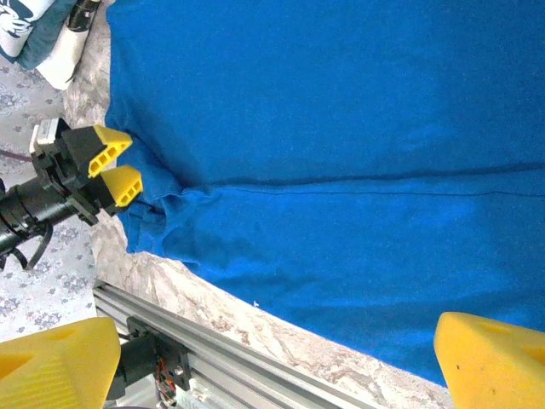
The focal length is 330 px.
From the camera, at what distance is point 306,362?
1.017 ft

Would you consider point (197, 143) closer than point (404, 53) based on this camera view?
No

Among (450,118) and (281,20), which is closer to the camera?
(450,118)

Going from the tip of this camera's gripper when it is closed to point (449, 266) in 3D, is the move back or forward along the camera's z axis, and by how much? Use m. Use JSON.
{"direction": "forward", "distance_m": 0.107}

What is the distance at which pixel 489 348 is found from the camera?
72 mm

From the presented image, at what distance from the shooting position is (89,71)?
55.0cm

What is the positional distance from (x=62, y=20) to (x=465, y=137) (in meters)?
0.549

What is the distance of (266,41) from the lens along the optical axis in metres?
0.270

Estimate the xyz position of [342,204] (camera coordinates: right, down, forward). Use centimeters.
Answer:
(5.1, 0.0, 24.7)

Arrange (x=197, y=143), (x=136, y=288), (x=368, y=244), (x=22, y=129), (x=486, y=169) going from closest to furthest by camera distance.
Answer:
(x=486, y=169)
(x=368, y=244)
(x=197, y=143)
(x=136, y=288)
(x=22, y=129)

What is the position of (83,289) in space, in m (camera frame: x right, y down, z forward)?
(-0.439, 0.194, 0.759)

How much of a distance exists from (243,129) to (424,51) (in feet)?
0.535

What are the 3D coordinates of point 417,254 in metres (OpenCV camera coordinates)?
(0.093, 0.032, 0.213)

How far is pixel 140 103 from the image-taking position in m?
0.430

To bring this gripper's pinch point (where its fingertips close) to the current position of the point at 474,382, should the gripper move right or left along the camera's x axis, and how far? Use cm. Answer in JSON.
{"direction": "right", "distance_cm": 4.6}

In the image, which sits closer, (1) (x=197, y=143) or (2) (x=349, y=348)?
(2) (x=349, y=348)

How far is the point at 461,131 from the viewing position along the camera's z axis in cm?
18.5

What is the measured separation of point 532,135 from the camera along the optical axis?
0.538 ft

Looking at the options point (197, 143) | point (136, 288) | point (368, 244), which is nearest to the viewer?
point (368, 244)

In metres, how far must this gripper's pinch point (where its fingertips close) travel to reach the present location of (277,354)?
0.271

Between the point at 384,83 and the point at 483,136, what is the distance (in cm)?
6.7

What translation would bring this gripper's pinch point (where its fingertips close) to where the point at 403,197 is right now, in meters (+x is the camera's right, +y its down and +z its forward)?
(0.082, -0.040, 0.121)

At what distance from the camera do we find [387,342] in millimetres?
239

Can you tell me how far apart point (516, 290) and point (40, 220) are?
42.0 cm

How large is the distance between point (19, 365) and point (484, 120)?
0.214m

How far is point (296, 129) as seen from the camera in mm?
264

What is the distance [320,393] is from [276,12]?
33.1cm
